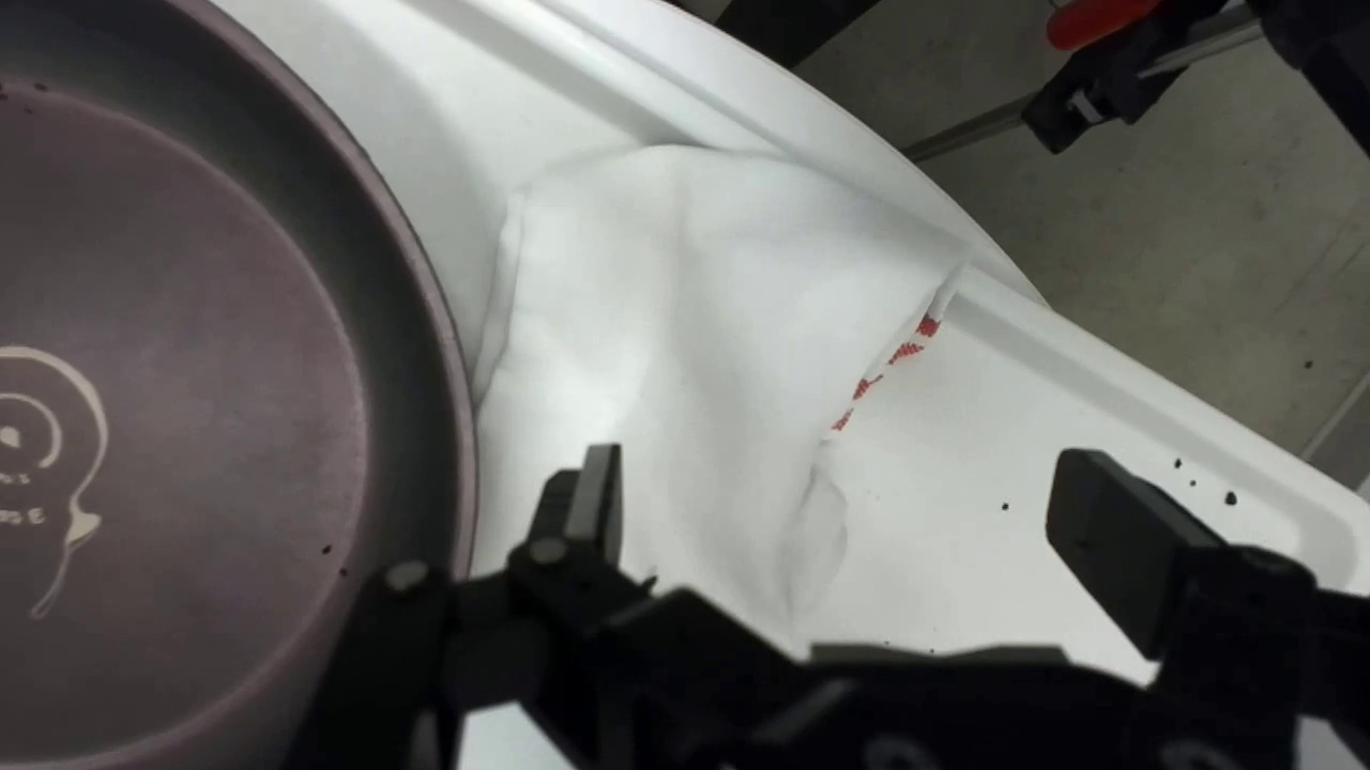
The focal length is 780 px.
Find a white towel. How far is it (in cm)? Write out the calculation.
Pixel: (715, 292)
Endpoints: (653, 574), (757, 157)
Size in pixels = √((757 - 653)² + (574 - 157)²) = 430 px
Actual size ≈ 16.0 cm
Distance from the camera = focal length × actual size / size in pixels = 780 × 16.0 / 430 = 29.0 cm
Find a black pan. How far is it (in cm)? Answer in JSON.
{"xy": [240, 450], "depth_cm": 27.5}
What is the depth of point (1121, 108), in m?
0.279
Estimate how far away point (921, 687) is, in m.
0.093
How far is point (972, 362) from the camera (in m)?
0.320
